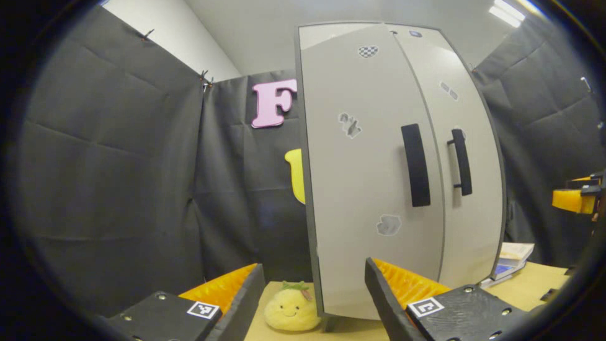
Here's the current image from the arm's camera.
1. I'd like the distance from the camera to the spot at pixel column 212, row 235. A rough figure will do. Answer in a sentence.
The camera is 38 inches from the spot at pixel column 212, row 235.
2. How far does the camera sit from the spot at pixel column 226, row 257? A rough figure will do. Answer in a sentence.
I'd estimate 37 inches.
3. Please determine how far apart the spot at pixel column 212, row 235 and the spot at pixel column 262, row 132 are. A rough figure will do. Answer in a sentence.
It comes to 28 inches.
4. Distance of the spot at pixel column 291, row 239 from the lens? A rough figure will do. Tell me briefly.
Estimated at 39 inches.
